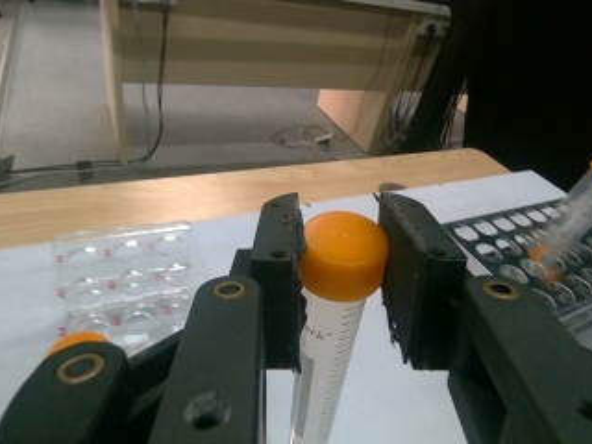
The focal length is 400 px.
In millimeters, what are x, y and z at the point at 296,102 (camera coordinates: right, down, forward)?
(6, -707, 2381)

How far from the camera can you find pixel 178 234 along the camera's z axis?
0.253m

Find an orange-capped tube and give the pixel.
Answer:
[335, 306]

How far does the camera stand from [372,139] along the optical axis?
1980mm

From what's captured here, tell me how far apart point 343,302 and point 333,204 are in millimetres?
342

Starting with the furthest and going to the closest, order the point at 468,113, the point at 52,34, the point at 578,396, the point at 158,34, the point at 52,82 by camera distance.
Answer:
1. the point at 52,34
2. the point at 52,82
3. the point at 468,113
4. the point at 158,34
5. the point at 578,396

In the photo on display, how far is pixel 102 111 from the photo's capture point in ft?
6.074

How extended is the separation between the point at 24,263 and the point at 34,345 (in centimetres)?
7.5

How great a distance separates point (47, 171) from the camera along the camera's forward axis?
1.441 metres

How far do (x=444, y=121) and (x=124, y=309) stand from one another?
153.3 centimetres

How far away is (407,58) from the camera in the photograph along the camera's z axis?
169.5 cm

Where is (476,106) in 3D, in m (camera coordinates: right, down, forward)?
(0.635, -0.407, 1.405)

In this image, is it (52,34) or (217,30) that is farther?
(52,34)

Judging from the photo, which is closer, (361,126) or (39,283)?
(39,283)

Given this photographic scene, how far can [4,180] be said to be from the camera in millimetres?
1360

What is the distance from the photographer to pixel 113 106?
4.868 ft

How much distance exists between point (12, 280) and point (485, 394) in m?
0.321

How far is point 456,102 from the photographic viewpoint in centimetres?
147.8

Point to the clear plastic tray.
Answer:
(123,278)
